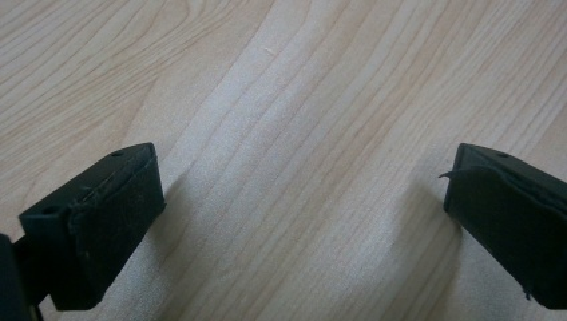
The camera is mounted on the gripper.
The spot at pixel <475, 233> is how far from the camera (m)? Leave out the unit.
0.076
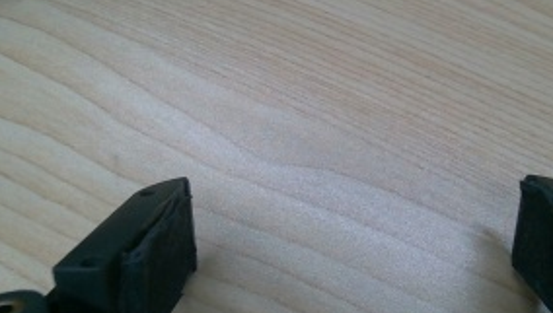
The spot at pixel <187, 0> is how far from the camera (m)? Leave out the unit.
0.155
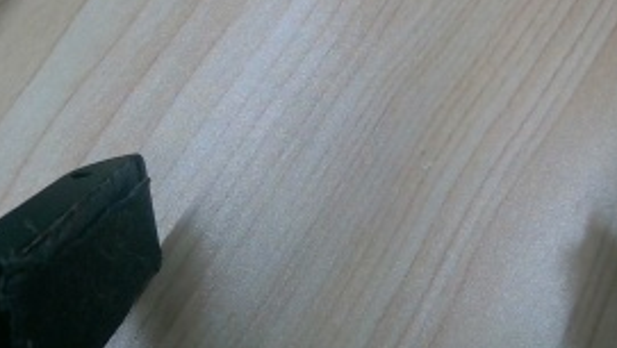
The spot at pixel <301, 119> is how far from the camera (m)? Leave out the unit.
0.108
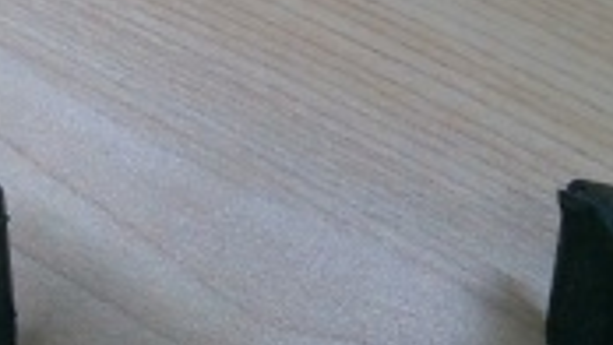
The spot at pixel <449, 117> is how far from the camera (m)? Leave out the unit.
0.126
